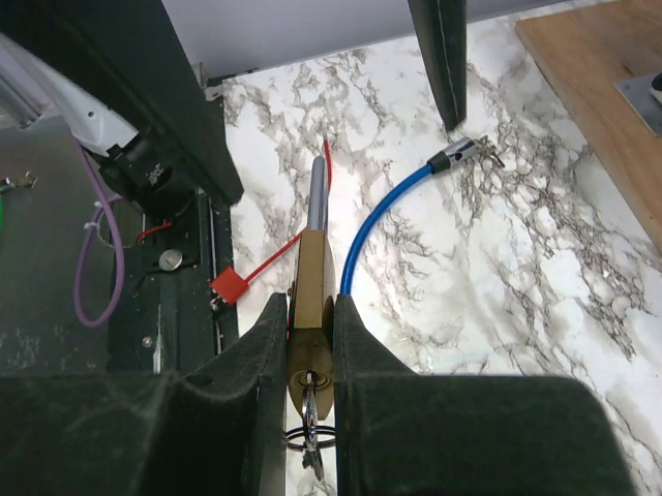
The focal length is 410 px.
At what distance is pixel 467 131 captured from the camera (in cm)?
54.4

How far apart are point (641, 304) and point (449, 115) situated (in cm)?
41.9

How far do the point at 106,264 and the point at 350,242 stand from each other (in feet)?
1.020

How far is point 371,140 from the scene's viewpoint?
55.8 cm

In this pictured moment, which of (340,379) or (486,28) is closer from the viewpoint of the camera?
(340,379)

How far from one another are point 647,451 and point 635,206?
25.6cm

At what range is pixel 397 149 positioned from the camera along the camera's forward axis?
0.544 metres

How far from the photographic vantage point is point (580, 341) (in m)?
0.397

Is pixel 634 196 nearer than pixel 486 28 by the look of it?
Yes

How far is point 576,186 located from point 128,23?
51.5cm

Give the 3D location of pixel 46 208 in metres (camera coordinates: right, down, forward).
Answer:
(-0.409, -0.060, 0.570)

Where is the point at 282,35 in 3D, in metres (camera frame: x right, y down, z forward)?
(-0.084, -0.355, 0.667)

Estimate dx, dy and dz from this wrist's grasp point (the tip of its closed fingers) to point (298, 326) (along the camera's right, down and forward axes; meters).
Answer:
(-0.004, 0.002, -0.033)

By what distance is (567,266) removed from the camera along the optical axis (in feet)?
1.428

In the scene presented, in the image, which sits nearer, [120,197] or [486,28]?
[120,197]

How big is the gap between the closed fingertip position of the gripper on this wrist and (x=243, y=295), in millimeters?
335

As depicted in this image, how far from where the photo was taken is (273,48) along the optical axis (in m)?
0.683

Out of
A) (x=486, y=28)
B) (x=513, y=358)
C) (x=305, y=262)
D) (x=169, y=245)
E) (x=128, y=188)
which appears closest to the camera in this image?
(x=305, y=262)

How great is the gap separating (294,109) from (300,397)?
550mm

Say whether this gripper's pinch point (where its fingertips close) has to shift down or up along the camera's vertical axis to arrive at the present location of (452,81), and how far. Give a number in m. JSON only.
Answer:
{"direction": "up", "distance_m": 0.062}

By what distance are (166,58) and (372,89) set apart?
54.3 cm

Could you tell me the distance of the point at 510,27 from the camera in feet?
2.088

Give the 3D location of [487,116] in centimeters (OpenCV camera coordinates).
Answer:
(21.0, -18.3, 55.2)

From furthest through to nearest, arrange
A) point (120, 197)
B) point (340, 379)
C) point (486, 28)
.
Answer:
point (486, 28)
point (120, 197)
point (340, 379)

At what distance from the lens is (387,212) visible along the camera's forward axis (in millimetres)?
498

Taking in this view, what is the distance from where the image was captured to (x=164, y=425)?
37mm

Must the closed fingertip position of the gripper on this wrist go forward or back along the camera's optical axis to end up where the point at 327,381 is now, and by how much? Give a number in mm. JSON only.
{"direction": "back", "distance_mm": 23}
